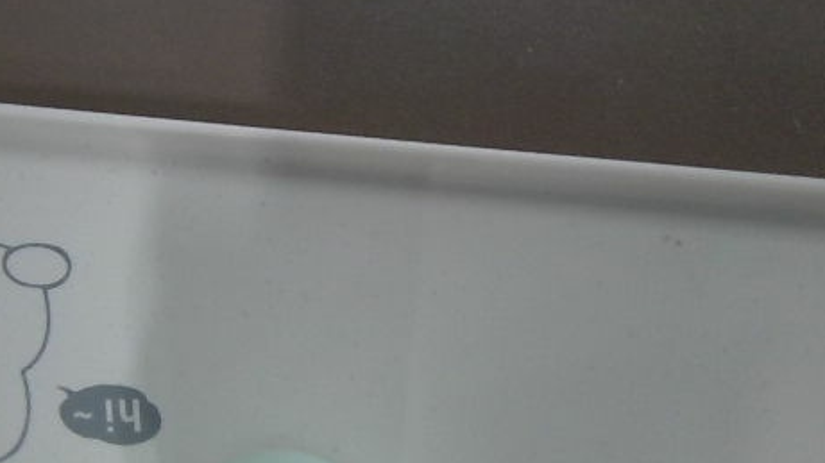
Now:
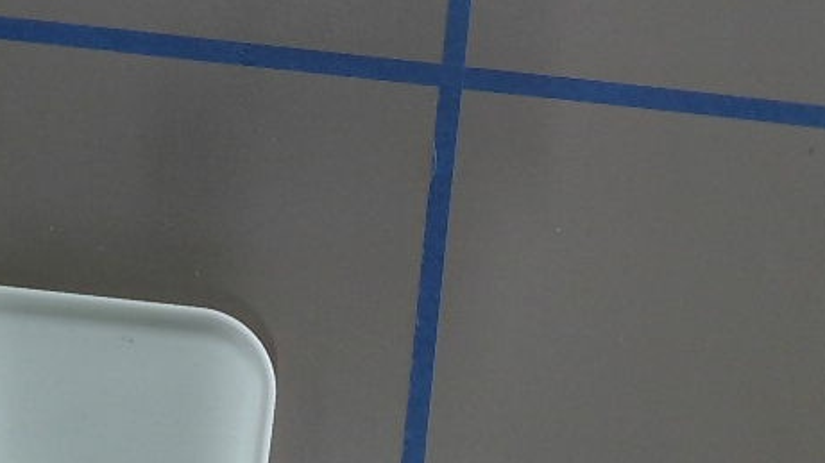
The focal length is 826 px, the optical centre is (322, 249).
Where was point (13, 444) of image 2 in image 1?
[475, 414]
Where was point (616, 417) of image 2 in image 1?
out of view
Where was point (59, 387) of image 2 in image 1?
[554, 320]
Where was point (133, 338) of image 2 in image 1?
[685, 237]
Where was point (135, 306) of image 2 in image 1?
[690, 180]
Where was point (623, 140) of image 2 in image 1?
out of view
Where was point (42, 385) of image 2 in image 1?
[523, 317]
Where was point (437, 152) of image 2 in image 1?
out of view
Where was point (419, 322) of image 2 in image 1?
out of view
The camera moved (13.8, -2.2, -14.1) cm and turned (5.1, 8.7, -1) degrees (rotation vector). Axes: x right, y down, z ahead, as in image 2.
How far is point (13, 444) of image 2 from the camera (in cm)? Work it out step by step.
Same point in image 1: (475, 414)
Lens distortion: small
Corrected for the turn = (475, 414) rotated by (-5.1, -8.7, 1) degrees = (346, 490)
Shift in x = 346 - 13 = 333 px
Pixels from centre = 346 - 322 = 24 px
Depth = (focal length * move right - pixels from centre * move ahead) / shift = (826 * 13.8 - 24 * (-14.1)) / 333 = (11398.8 - (-338.4)) / 333 = 11737.2 / 333 = 35.2 cm
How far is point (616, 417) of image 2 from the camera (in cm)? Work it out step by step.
Same point in image 1: out of view, so can't triangulate
Depth: about 36.1 cm
